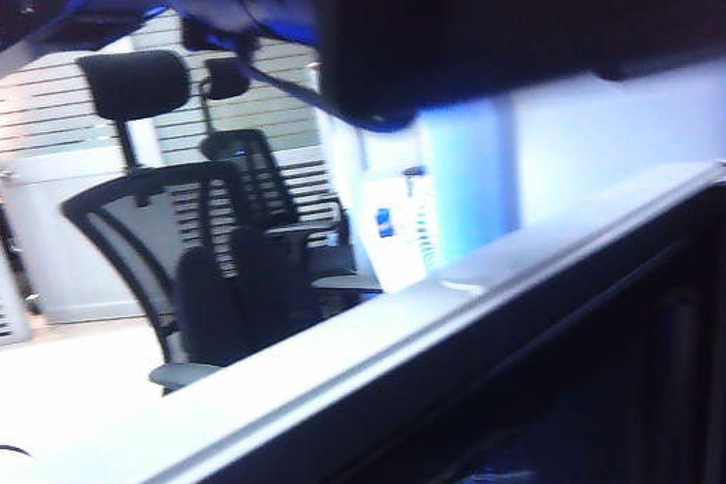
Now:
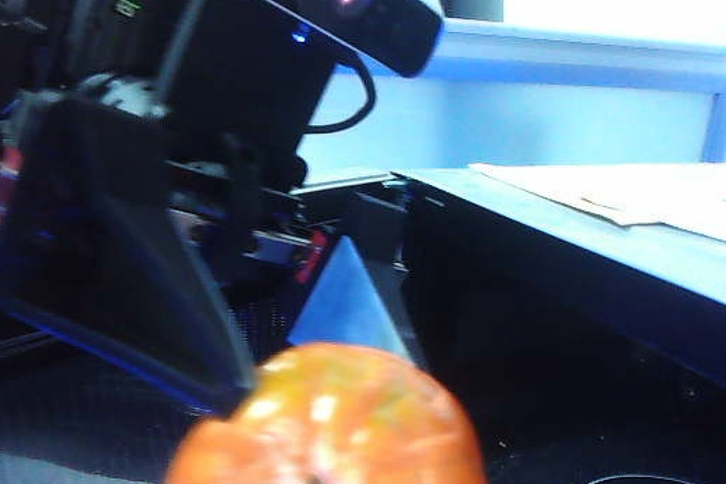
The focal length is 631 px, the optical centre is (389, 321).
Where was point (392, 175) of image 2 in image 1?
[724, 167]
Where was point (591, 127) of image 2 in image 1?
out of view
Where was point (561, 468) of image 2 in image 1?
out of view
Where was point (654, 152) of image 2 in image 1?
out of view
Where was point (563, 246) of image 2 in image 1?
out of view
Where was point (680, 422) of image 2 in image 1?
out of view
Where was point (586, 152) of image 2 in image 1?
out of view
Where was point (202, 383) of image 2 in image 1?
moved
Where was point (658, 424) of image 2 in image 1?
out of view
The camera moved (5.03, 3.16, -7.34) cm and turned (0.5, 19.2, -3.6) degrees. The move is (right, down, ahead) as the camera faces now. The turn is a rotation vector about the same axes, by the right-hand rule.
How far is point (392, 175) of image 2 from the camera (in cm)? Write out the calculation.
Same point in image 1: (724, 167)
Lens distortion: small
Corrected for the turn = (724, 167) rotated by (-0.5, -19.2, 3.6) degrees = (494, 202)
Parallax in x = 494 − 392 = 102 px
Pixels from centre = 494 − 389 = 105 px
Depth = (focal length × move right − pixels from centre × move ahead) ÷ parallax = (631 × 5.03 − 105 × (-7.34)) ÷ 102 = (3173.93 − (-770.7)) ÷ 102 = 3944.63 ÷ 102 = 38.7 cm
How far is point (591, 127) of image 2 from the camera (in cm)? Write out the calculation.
Same point in image 1: out of view, so can't triangulate
Depth by eye ≈ 68.7 cm
